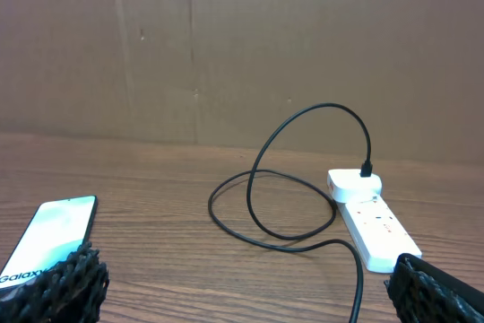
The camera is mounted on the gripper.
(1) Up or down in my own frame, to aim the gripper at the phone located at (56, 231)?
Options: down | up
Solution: down
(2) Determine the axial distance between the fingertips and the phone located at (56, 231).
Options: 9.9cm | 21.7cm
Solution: 21.7cm
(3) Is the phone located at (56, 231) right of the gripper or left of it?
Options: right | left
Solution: left
